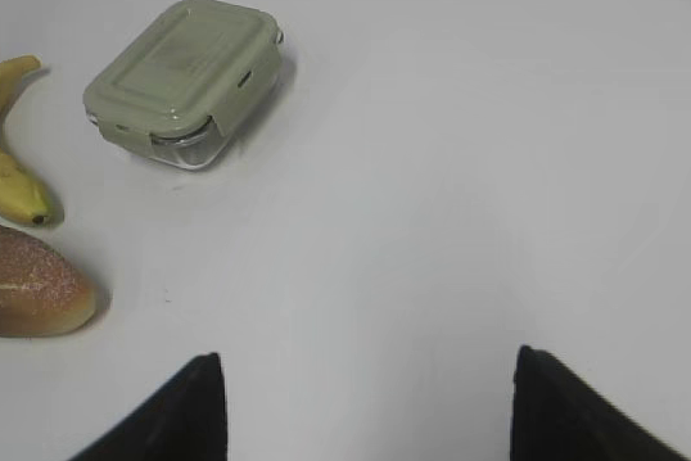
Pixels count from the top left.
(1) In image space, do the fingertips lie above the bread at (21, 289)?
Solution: no
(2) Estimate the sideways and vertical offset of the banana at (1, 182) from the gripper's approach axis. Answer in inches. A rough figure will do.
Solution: left: 10 in, then down: 2 in
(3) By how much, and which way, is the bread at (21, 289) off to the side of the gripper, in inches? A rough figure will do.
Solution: left: 8 in
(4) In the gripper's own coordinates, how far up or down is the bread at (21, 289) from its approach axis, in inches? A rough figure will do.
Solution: down: 3 in
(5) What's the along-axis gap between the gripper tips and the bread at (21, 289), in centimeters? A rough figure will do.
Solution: 23 cm
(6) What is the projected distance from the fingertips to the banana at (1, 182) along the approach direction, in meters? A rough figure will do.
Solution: 0.33 m
